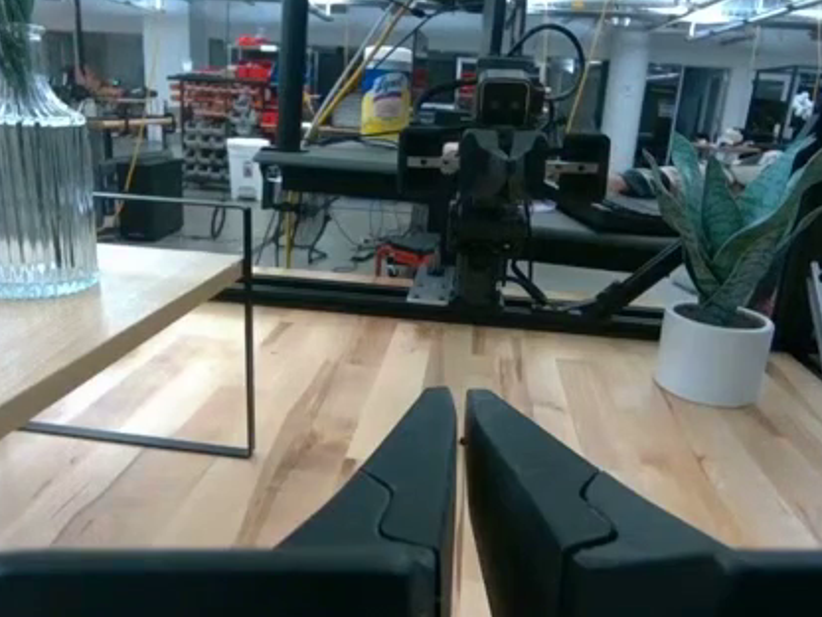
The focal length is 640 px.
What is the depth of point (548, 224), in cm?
99.6
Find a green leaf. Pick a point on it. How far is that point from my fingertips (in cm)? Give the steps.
Where the fingertips would meet: pixel (462, 417), depth ≈ 11.0 cm
Green leaf: pixel (720, 218), depth ≈ 57.1 cm
Ahead = object depth - fingertip depth = 57.1 - 11.0 = 46.1 cm
Right of the fingertips ≈ 27.4 cm
Down from the fingertips ≈ -9.7 cm
Distance = √(ahead² + right² + down²) = √(46.1² + 27.4² + (-9.7)²) = 54.5 cm
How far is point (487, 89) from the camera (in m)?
0.583
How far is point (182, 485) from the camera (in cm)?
41.0
